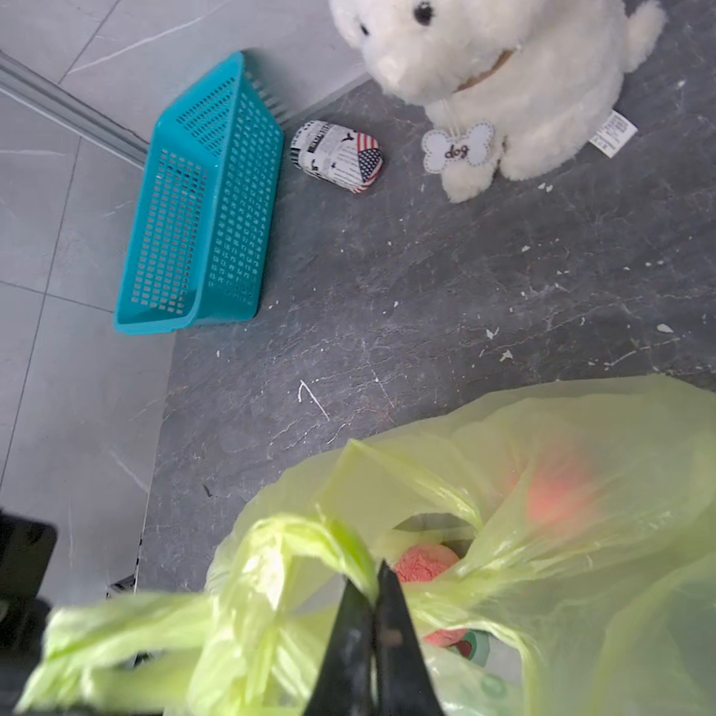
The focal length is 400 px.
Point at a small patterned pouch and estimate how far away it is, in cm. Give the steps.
Pixel: (336, 154)
Opposite edges: (326, 180), (347, 128)
Span in the image = √((347 − 326)² + (180 − 128)²) = 56 px
Actual span ≈ 6.3 cm
Distance from the camera = focal length × actual span / span in the image = 400 × 6.3 / 56 = 45.0 cm
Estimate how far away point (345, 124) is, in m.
0.530
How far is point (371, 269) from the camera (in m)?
0.457
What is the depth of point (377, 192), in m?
0.472
